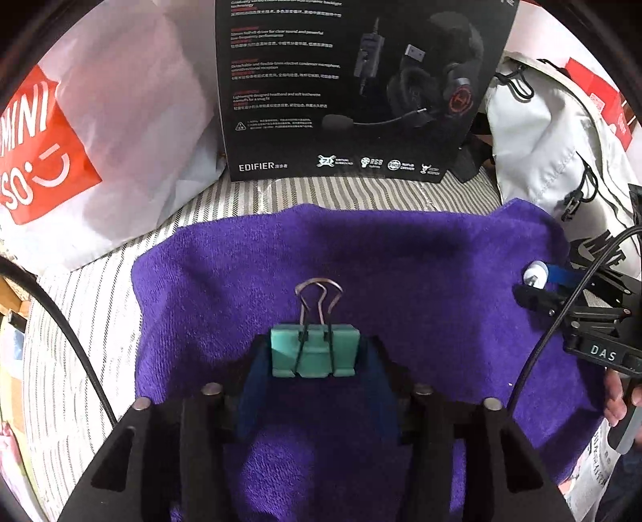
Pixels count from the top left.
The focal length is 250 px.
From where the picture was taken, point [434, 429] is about 5.2 centimetres away.
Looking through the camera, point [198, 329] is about 10.4 centimetres away.
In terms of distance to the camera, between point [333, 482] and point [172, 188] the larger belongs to point [172, 188].
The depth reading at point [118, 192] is 10.1 centimetres.
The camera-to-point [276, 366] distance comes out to 11.3 centimetres.
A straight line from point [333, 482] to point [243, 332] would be 9.1 centimetres long.
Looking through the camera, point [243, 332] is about 12.1 centimetres away.
